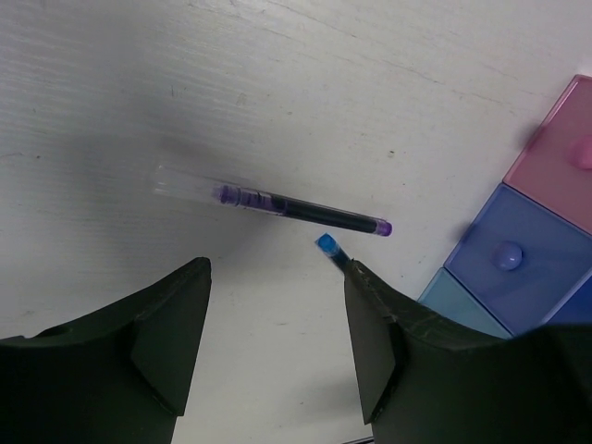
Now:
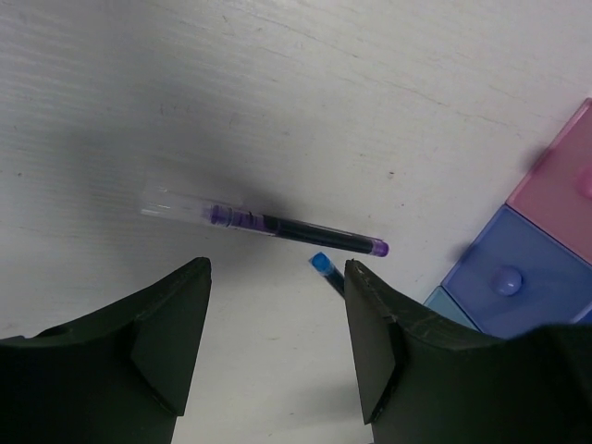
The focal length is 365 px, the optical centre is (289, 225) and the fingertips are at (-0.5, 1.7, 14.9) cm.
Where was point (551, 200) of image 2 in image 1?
[547, 175]
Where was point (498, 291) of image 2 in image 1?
[500, 266]
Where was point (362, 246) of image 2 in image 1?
[366, 226]
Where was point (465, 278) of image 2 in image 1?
[468, 258]
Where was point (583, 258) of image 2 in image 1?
[582, 229]
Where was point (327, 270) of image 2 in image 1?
[333, 251]
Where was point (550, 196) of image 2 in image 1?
[546, 171]
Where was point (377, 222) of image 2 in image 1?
[380, 202]
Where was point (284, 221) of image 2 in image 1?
[290, 201]
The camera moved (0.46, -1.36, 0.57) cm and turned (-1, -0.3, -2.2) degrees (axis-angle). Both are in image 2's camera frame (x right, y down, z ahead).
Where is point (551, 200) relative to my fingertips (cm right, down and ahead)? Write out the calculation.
Same point in image 1: (547, 175)
Lens distortion: small
With the camera's turn undone = (547, 175) rotated by (1, 0.3, 2.2) degrees = (552, 178)
Disparity in y = 178 - 200 = -22 px
Pixels from centre = 178 - 225 = -47 px
Depth = (focal length × move down - pixels from centre × move ahead) / disparity = (365 × (-1.36) - (-47) × 0.57) / (-22) = (-496.4 - (-26.79)) / (-22) = -469.61 / (-22) = 21.3 cm
Right of the camera ≈ 15.6 cm
Down from the camera ≈ -1.5 cm
Offset = (right, down, depth) - fingertips = (15.6, -1.5, 21.3) - (-0.5, 1.7, 14.9) = (16.1, -3.2, 6.4) cm
Between the fingers? no
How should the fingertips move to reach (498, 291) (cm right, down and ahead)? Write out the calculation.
Same point in image 1: (500, 266)
Lens distortion: small
With the camera's turn undone = (500, 266) rotated by (1, 0.3, 2.2) degrees = (501, 268)
Disparity in y = 268 - 291 = -23 px
Pixels from centre = 268 - 225 = 43 px
Depth = (focal length × move down - pixels from centre × move ahead) / disparity = (365 × (-1.36) - 43 × 0.57) / (-23) = (-496.4 - 24.51) / (-23) = -520.91 / (-23) = 22.6 cm
Right of the camera ≈ 13.1 cm
Down from the camera ≈ 4.2 cm
Offset = (right, down, depth) - fingertips = (13.1, 4.2, 22.6) - (-0.5, 1.7, 14.9) = (13.6, 2.5, 7.7) cm
Between the fingers? no
